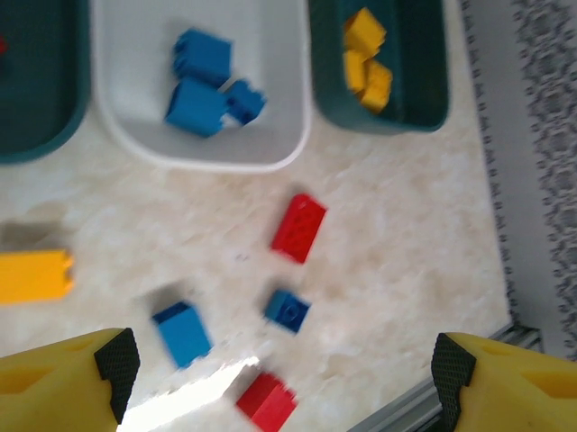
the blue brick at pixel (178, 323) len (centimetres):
4.5
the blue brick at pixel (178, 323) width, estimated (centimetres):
3.0
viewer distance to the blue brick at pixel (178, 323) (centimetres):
27.0
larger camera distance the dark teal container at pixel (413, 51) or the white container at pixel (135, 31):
dark teal container
